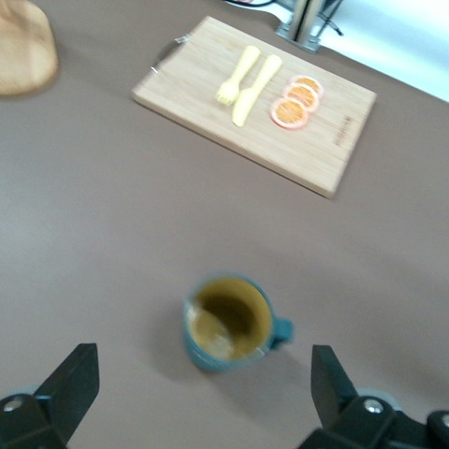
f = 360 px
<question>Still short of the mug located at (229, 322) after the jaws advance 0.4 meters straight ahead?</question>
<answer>no</answer>
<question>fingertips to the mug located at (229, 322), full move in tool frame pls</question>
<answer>right by 12 millimeters; down by 65 millimeters; forward by 241 millimeters</answer>
